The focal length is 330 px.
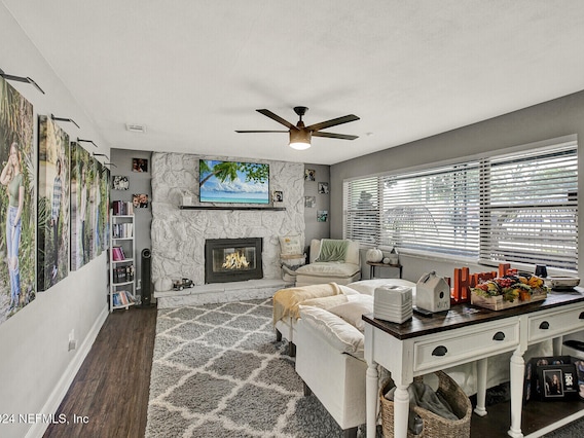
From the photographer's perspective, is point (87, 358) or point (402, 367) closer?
point (402, 367)

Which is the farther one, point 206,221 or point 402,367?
point 206,221

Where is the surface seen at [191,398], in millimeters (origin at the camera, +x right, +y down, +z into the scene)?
(-738, 1327, 2498)

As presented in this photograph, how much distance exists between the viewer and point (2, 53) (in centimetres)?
167

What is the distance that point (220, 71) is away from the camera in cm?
239

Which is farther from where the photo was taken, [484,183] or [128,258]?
[128,258]

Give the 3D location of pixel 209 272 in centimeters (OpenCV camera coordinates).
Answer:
(-137, 90, 562)

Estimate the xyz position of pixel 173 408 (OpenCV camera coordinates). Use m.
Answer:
(-0.83, 1.33, 2.37)

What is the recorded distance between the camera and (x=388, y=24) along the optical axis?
1763mm

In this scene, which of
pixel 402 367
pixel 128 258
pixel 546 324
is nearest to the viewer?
pixel 402 367

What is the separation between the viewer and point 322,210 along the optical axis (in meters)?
6.57

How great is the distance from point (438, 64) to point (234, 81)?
4.82 ft

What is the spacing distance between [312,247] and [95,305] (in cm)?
347

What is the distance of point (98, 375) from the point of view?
291 cm

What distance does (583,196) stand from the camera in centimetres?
261

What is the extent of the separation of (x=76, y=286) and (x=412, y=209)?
13.2 ft

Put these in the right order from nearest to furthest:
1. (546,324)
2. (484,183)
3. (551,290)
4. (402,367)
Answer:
(402,367), (546,324), (551,290), (484,183)

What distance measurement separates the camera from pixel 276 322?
3.42 metres

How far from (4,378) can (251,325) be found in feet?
8.60

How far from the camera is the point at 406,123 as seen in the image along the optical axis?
362cm

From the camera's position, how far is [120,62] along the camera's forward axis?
228cm

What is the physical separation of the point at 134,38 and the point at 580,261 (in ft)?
11.9

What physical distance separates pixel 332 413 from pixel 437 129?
10.5 ft
